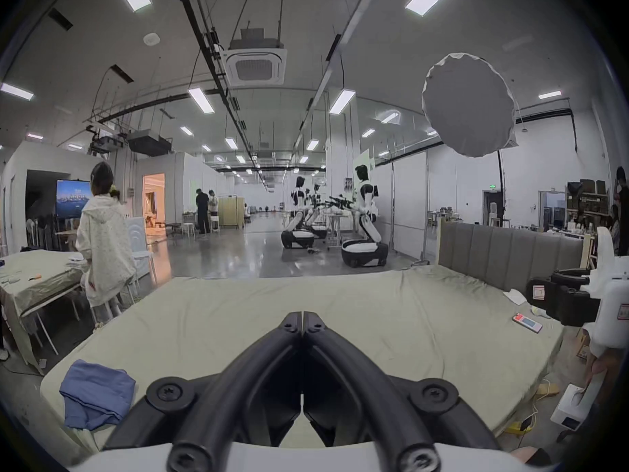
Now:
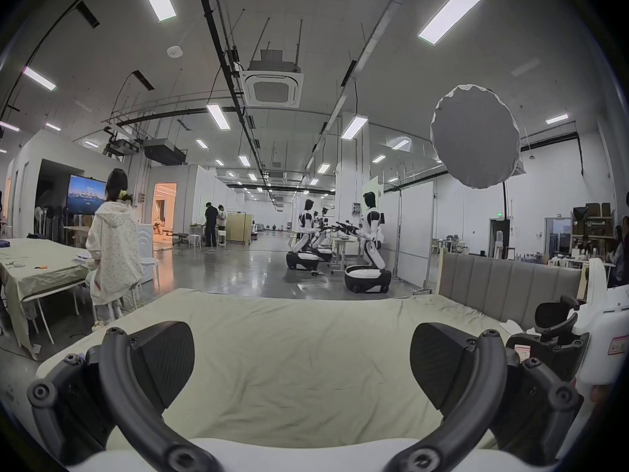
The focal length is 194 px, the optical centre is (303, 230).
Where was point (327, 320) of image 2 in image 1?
[328, 296]
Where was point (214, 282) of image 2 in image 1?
[211, 269]
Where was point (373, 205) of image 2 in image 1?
[365, 178]
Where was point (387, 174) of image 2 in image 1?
[377, 148]
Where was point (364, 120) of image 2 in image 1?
[352, 93]
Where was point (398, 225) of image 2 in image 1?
[392, 198]
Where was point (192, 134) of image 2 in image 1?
[175, 121]
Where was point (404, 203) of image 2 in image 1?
[397, 176]
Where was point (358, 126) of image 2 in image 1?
[345, 101]
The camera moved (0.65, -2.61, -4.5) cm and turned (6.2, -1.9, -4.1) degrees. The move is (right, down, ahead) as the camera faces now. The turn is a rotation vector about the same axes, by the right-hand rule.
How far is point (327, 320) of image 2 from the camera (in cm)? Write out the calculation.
In image 1: (328, 296)
Lens distortion: too large to triangulate
Estimated depth ≈ 91.9 cm
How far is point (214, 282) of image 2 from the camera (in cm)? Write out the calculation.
In image 1: (211, 269)
Lens distortion: too large to triangulate
Estimated depth ≈ 288.3 cm
